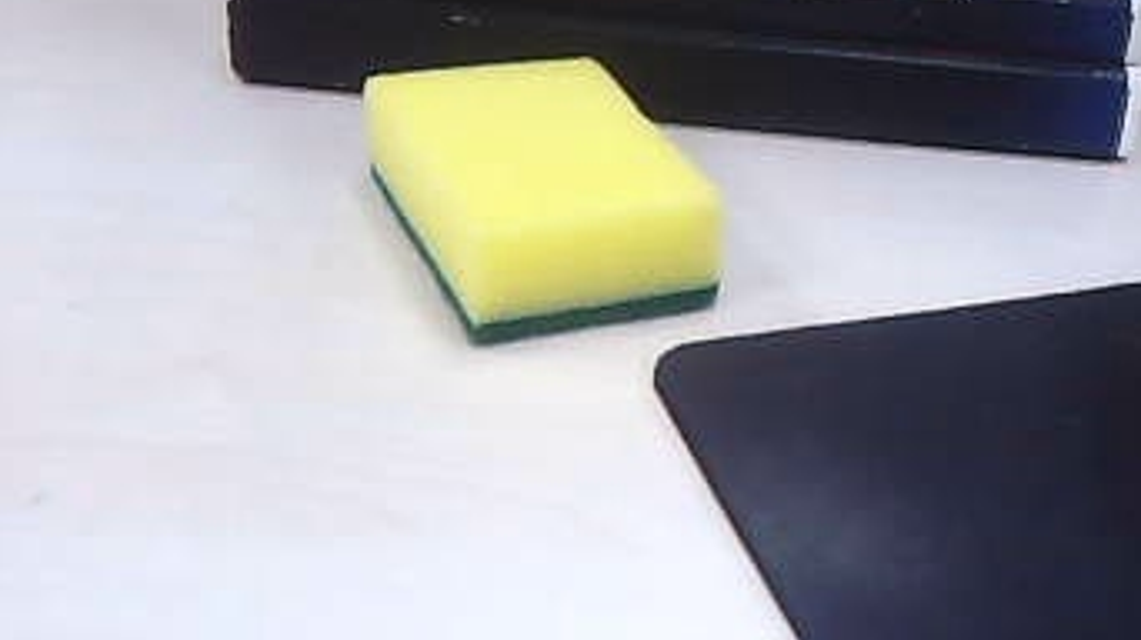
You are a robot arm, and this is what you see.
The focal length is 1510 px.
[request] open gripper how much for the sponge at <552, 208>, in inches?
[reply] Around 3.2 in, I'd say.
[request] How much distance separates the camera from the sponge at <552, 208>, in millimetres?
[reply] It's roughly 382 mm from the lens.
